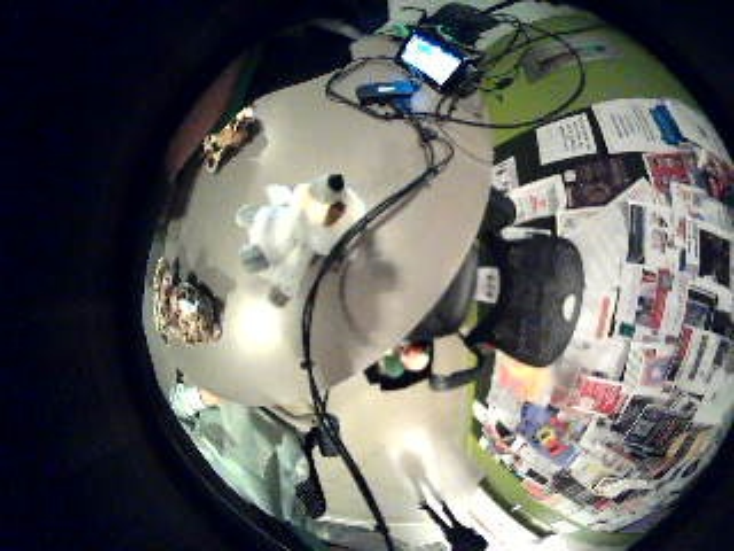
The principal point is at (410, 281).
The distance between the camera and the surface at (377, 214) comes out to 20.7 cm.
